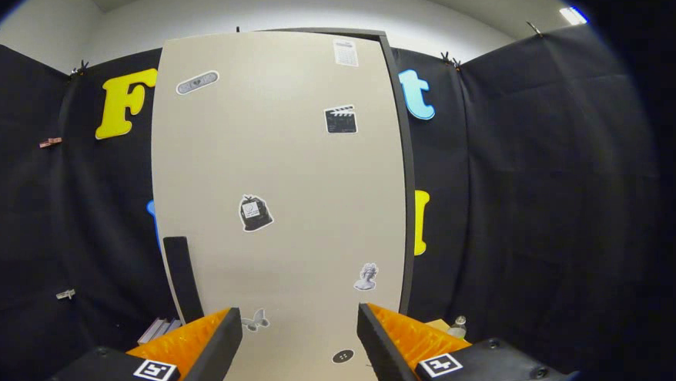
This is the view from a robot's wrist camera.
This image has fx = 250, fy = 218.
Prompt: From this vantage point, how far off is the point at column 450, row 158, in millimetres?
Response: Roughly 1127 millimetres from the viewpoint.

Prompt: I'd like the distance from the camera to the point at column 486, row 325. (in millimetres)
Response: The camera is 955 millimetres from the point at column 486, row 325.

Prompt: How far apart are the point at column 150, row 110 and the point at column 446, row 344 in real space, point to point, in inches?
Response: Roughly 43.0 inches.

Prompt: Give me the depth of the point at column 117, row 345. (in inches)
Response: I'd say 21.3 inches.

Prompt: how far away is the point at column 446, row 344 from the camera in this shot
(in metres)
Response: Looks like 0.092 metres.

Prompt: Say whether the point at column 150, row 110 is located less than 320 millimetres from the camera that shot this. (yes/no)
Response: no

